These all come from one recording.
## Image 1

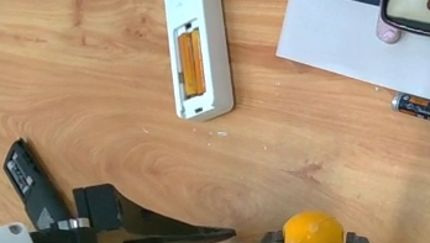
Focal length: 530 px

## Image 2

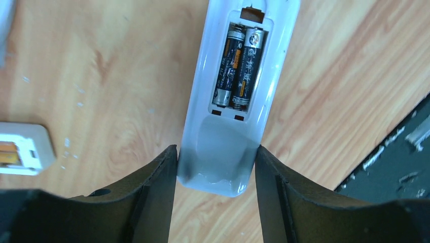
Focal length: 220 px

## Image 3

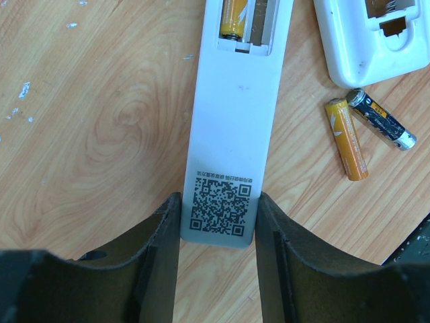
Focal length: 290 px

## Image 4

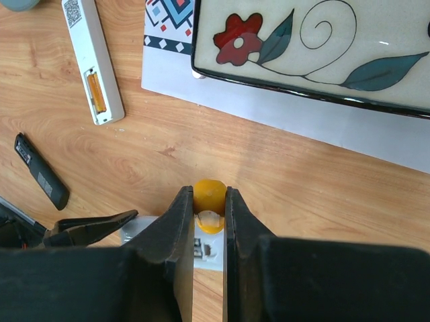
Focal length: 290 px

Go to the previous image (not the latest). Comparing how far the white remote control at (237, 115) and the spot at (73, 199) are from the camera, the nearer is the white remote control at (237, 115).
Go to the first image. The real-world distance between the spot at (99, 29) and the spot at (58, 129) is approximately 9.7 centimetres.
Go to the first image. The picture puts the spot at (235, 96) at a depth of 35.5 centimetres.
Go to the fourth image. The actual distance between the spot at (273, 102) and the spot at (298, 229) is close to 10.6 centimetres.
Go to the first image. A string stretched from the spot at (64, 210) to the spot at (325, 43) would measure 27.5 centimetres.
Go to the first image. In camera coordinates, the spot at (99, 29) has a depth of 47.3 centimetres.
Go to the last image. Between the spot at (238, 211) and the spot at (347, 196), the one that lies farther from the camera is the spot at (347, 196).
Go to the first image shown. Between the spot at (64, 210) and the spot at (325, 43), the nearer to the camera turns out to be the spot at (325, 43).
